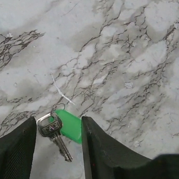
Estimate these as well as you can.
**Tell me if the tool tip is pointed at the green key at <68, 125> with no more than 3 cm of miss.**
No.

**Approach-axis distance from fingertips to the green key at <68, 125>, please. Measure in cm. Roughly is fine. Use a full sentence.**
Counting only the direction the gripper points, the green key at <68, 125> is ahead of the jaw tips by 3 cm.

